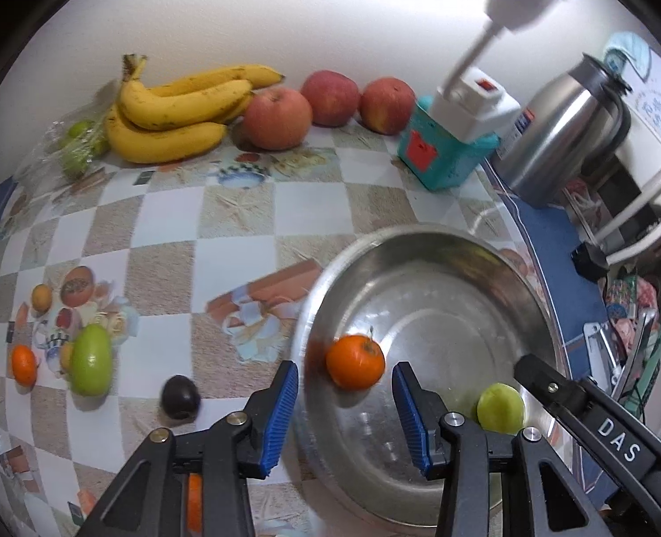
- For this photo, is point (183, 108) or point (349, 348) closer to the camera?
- It looks like point (349, 348) is nearer.
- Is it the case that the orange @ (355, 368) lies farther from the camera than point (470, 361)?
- No.
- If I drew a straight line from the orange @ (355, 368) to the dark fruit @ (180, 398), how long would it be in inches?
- They're about 4.3 inches apart.
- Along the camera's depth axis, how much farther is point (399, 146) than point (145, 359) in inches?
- By about 5.3 inches.
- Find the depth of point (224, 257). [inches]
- Maybe 7.8 inches.
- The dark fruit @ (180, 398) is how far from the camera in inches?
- About 5.1 inches.
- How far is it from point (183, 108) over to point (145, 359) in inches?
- About 9.2 inches.
